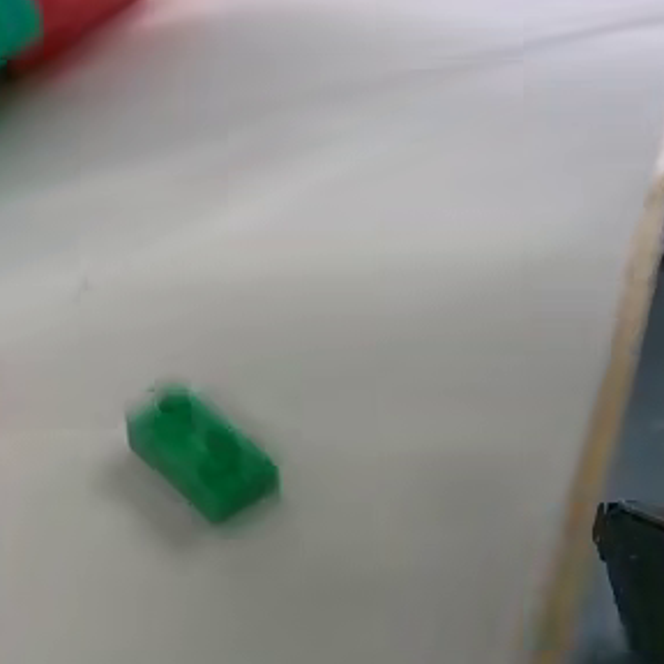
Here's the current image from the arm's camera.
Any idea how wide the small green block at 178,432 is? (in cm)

1.7cm.

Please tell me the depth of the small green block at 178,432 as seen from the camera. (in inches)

7.4in.

